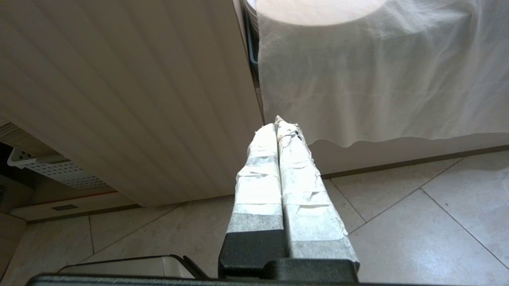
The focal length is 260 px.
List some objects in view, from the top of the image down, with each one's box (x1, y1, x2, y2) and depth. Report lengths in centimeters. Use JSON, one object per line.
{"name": "white cloth", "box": [257, 0, 509, 147], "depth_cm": 39.6}
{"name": "white cabinet door", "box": [0, 0, 263, 206], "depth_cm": 39.8}
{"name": "white plastic basket", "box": [7, 148, 107, 189], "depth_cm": 66.2}
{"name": "white cabinet door", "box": [0, 213, 26, 275], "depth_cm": 74.2}

